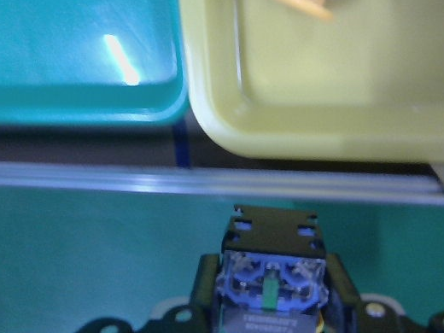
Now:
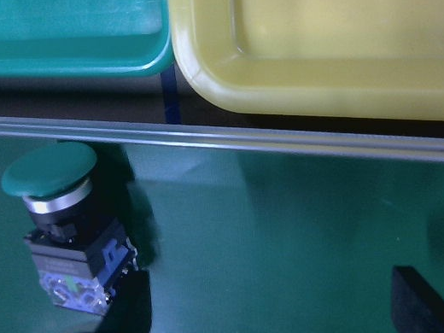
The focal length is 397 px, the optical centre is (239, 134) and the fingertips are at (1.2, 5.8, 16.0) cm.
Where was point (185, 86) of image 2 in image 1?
[196, 131]
